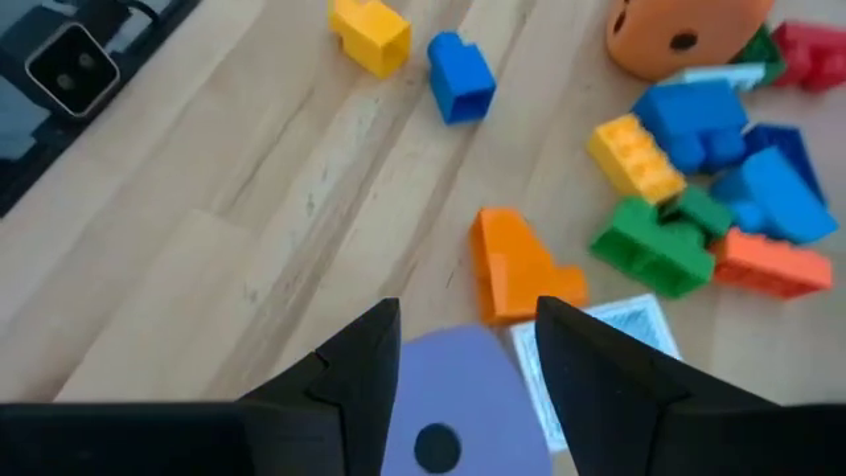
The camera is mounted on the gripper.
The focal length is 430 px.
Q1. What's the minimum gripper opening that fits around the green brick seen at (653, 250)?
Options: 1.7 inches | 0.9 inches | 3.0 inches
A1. 1.7 inches

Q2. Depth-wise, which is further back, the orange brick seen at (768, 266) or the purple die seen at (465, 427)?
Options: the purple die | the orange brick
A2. the orange brick

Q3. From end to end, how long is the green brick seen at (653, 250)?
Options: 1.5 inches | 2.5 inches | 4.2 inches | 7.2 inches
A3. 2.5 inches

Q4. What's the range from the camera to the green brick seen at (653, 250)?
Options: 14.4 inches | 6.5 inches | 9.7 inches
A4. 9.7 inches

